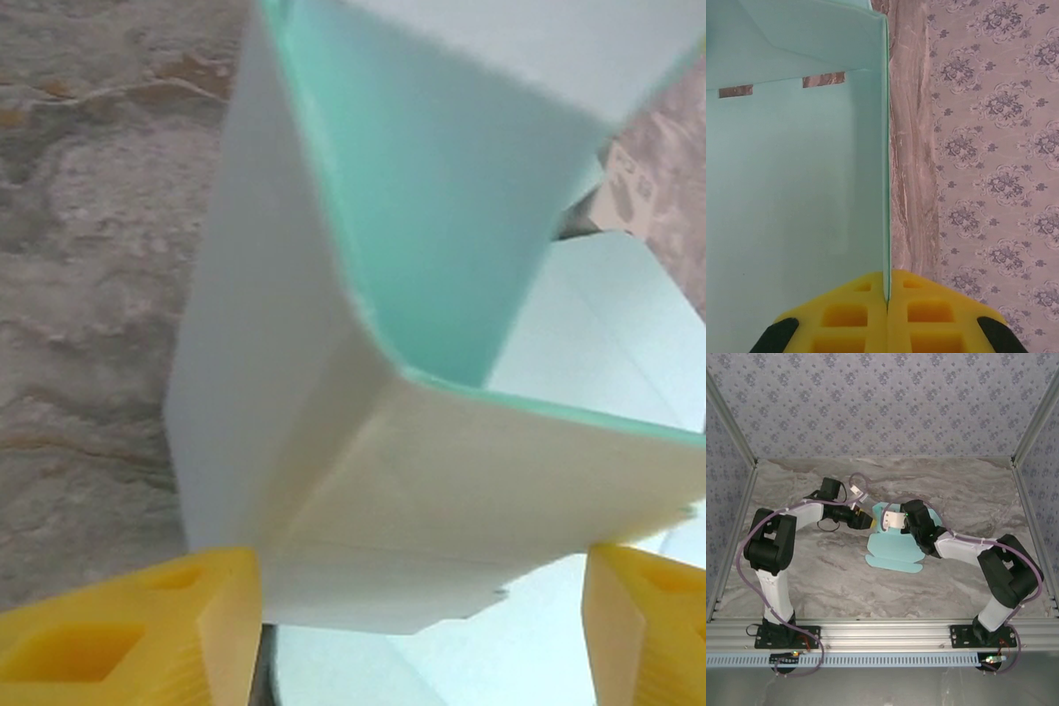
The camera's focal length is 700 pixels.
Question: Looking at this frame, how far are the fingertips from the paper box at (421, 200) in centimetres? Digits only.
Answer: 5.3

